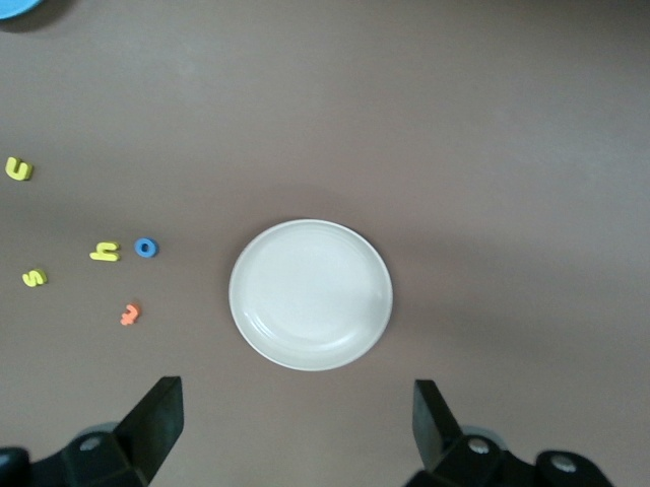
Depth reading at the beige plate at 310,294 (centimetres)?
50.1 cm

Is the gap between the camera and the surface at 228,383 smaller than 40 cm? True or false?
False

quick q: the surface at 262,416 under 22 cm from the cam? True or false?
False

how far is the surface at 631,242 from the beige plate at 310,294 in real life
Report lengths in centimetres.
40.0 cm

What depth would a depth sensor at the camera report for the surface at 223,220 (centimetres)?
48.7 cm

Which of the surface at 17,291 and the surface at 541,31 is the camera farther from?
The surface at 17,291

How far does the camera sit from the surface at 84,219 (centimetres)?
49.2 cm

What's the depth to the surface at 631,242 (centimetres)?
47.6 cm

